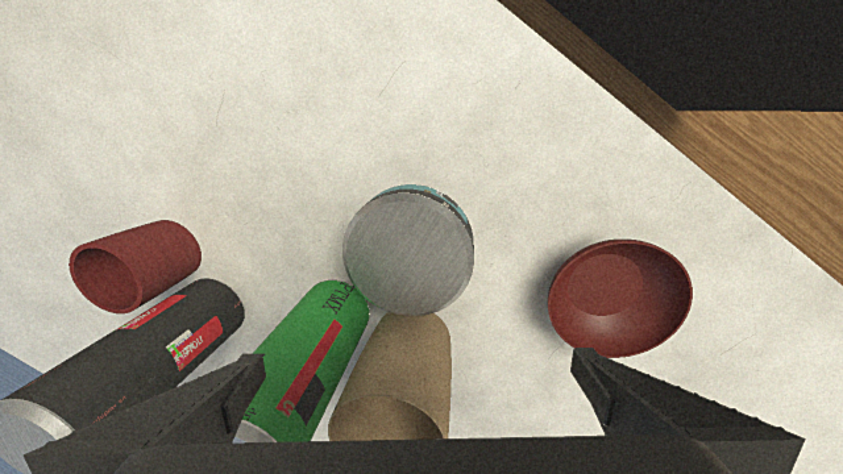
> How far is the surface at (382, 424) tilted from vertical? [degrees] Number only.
1
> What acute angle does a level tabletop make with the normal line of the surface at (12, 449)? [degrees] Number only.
90
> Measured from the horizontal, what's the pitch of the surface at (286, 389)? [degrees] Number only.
90
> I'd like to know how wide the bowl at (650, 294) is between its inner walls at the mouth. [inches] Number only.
3.1
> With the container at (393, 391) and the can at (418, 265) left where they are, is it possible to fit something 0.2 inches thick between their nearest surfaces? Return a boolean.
True
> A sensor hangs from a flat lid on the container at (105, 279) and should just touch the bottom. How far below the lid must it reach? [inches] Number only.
1.9
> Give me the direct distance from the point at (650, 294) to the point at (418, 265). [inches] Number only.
6.1
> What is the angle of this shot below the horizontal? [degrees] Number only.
68
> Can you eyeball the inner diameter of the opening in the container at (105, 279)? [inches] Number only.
1.8
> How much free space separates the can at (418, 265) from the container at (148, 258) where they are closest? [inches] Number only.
5.1
